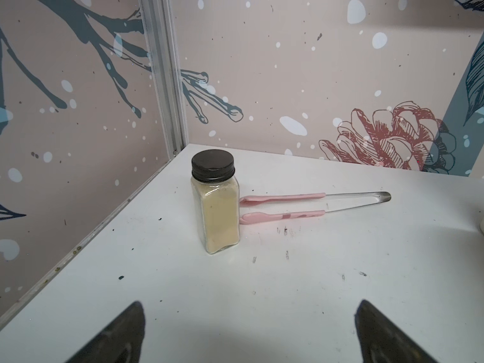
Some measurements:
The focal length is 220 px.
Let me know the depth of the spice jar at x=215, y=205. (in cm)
21.5 cm.
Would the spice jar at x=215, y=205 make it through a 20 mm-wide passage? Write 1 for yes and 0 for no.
0
